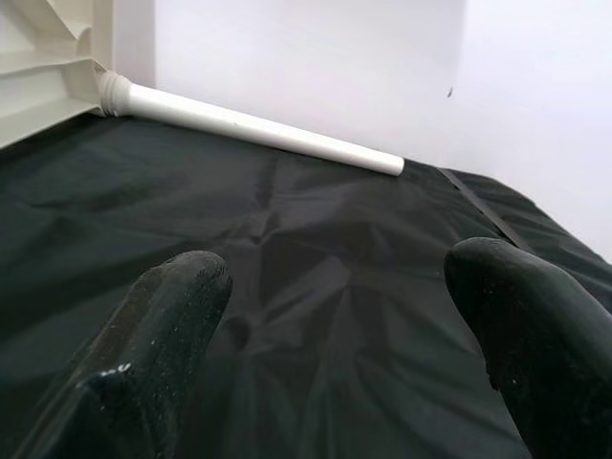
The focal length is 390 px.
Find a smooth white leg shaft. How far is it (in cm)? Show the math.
Position in the image: (124, 98)
Edge pixels: (101, 91), (378, 171)
Span in the image = sqrt((378 - 101)^2 + (171 - 91)^2) = 288 px
Real span: about 36.1 cm
Depth = focal length * real span / span in the image = 390 * 36.1 / 288 = 48.9 cm
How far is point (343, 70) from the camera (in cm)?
56.9
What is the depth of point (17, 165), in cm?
31.2
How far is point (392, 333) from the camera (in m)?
0.238
